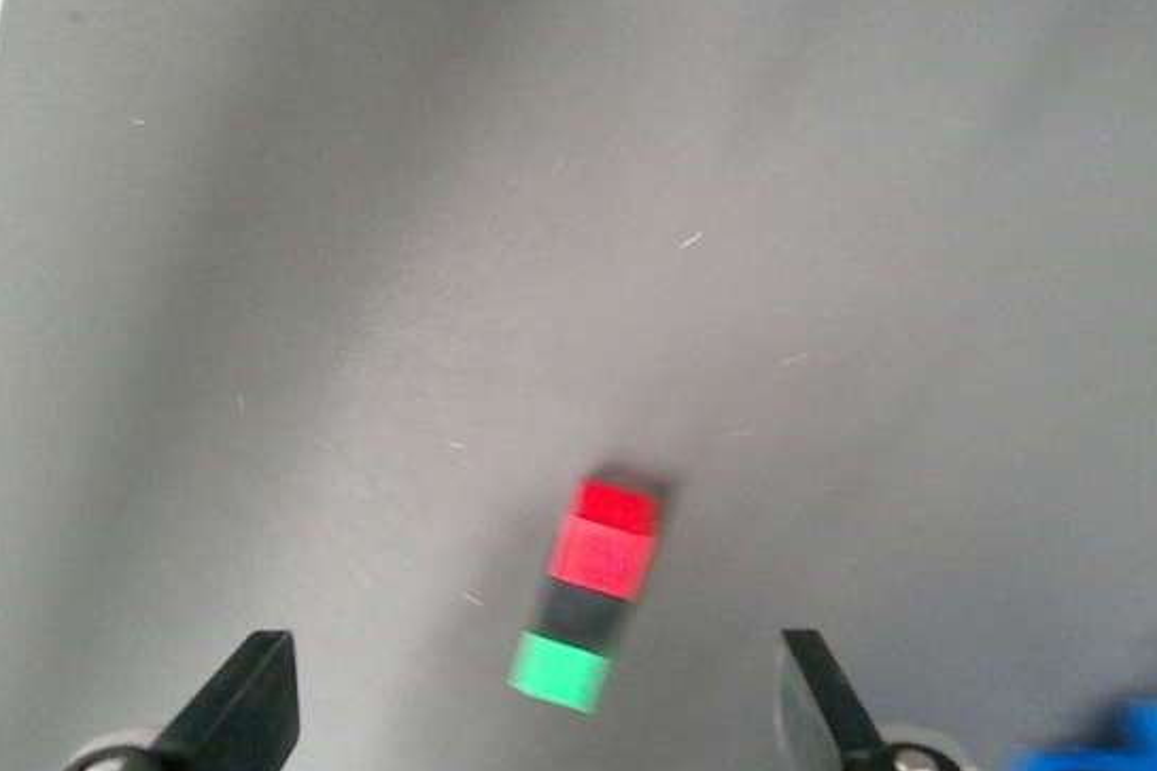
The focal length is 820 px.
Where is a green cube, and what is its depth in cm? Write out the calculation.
Location: (557, 674)
Opposite edges: (549, 702), (568, 645)
Size in the image = √((568 - 549)² + (702 - 645)²) = 60 px
Physical size ≈ 2.8 cm
Depth = focal length × physical size / size in the image = 820 × 2.8 / 60 = 38.3 cm
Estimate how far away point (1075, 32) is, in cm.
30.9
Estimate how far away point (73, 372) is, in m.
0.395
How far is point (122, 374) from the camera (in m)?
0.395
